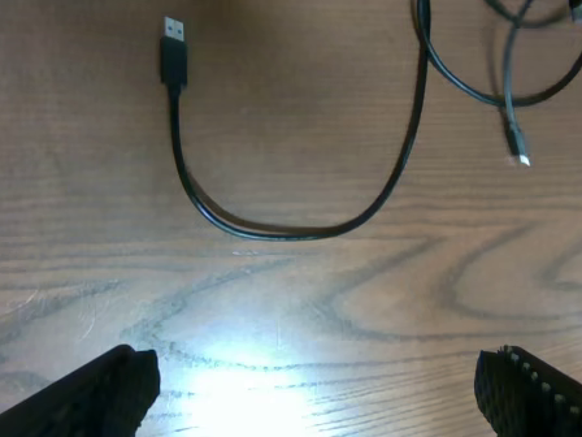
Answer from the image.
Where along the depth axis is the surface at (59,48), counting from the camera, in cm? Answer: Roughly 25 cm from the viewpoint.
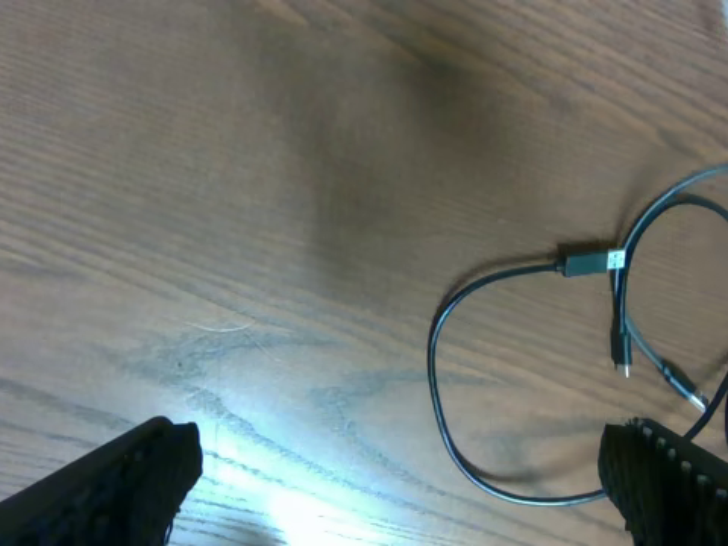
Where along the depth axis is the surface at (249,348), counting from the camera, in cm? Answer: Roughly 29 cm from the viewpoint.
